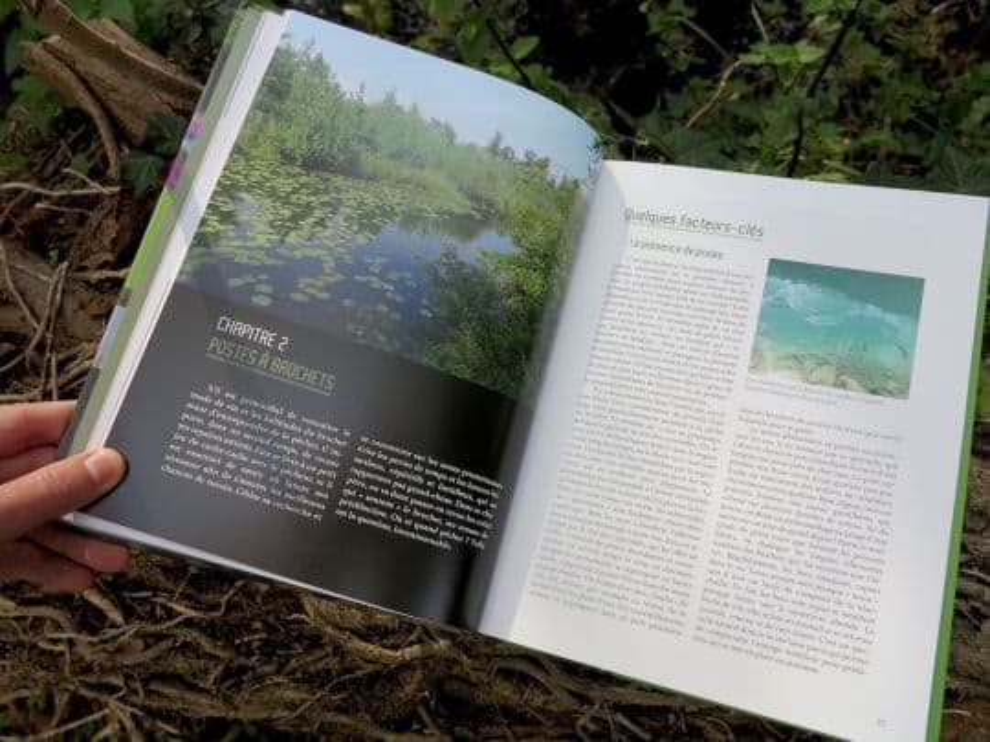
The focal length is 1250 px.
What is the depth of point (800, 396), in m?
0.55
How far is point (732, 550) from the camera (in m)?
0.54
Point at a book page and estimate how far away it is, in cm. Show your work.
Position in the image: (351, 327)
Edge pixels: (263, 574), (444, 63)
Size in pixels = √((444 − 263)² + (574 − 63)²) = 542 px
Actual size ≈ 23.5 cm
Depth = focal length × actual size ÷ size in pixels = 1250 × 23.5 ÷ 542 = 54.2 cm
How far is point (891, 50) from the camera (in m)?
0.80
